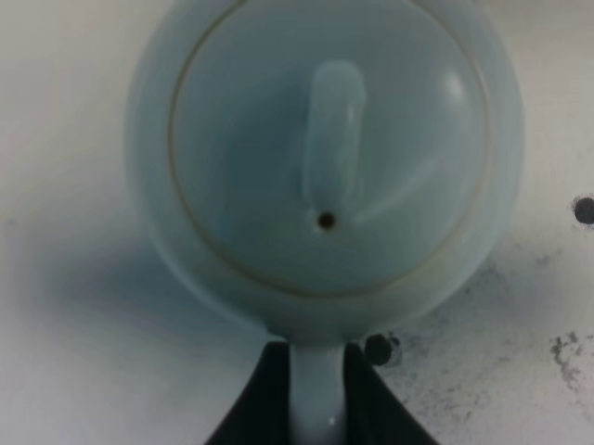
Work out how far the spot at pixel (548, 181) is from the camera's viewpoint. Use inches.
6.4

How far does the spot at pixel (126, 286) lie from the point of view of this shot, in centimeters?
17.3

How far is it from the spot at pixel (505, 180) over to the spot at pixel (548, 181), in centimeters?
1.3

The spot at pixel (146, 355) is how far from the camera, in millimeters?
175

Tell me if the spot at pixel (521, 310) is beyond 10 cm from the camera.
Yes

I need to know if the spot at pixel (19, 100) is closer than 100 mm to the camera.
No

